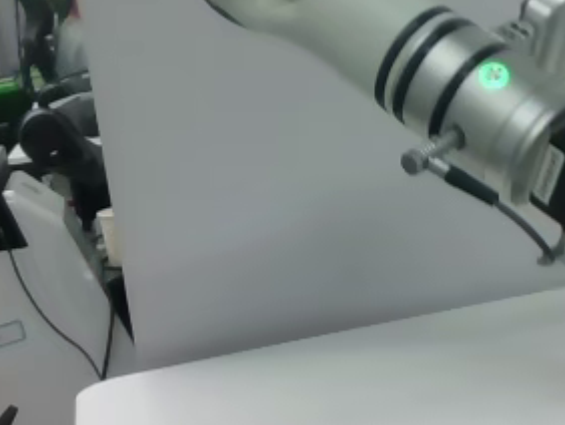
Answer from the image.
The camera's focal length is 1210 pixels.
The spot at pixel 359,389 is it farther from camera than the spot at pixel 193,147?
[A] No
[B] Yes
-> [A]
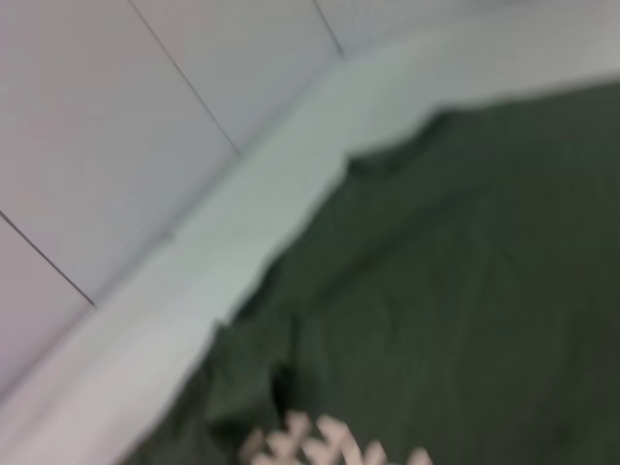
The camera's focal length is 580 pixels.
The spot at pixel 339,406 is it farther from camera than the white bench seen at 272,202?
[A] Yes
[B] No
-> [B]
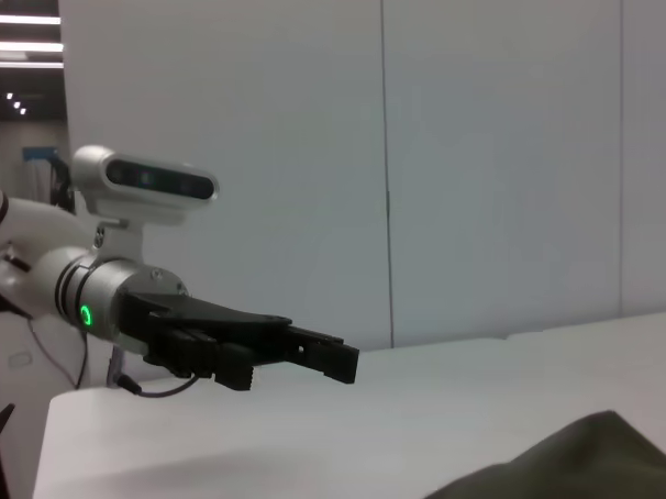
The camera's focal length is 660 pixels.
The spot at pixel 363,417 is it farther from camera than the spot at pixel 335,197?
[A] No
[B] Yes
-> [A]
